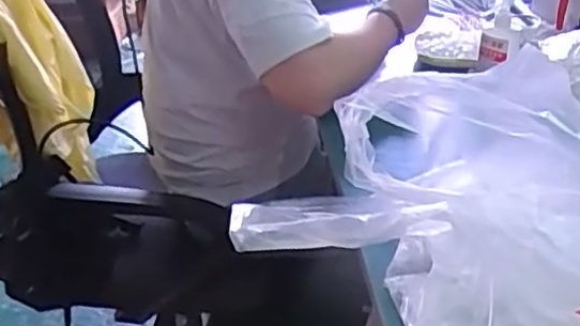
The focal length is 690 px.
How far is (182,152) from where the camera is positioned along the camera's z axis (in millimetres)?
1043

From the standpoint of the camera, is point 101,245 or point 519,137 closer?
point 519,137

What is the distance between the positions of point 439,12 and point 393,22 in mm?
350

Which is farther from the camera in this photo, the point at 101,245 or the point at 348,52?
the point at 101,245

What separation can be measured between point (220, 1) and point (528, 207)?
21.34 inches

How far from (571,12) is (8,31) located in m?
0.792

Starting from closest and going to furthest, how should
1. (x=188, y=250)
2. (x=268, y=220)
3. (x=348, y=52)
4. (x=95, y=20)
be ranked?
(x=268, y=220) → (x=348, y=52) → (x=188, y=250) → (x=95, y=20)

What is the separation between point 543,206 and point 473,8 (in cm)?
94.1

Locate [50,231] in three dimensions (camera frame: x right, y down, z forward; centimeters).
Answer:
(-33.2, 9.4, 103.7)

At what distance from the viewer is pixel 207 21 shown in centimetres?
92.5

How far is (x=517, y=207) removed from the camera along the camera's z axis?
41.4 centimetres

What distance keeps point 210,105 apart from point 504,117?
577 mm

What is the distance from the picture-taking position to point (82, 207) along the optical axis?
103.6 centimetres

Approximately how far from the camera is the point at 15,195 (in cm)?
103.0

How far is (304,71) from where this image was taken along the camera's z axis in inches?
31.52

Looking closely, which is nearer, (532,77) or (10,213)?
(532,77)

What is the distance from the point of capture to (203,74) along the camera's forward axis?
0.970m

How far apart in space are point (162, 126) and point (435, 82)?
0.655m

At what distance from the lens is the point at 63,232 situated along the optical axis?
1.044 meters

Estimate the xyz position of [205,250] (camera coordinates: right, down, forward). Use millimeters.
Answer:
(-136, 144, 1187)

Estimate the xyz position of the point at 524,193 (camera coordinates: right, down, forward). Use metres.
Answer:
(0.145, 0.020, 0.419)

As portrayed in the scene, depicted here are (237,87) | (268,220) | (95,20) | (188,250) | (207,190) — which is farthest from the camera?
(95,20)

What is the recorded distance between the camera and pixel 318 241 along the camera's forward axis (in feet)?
1.546
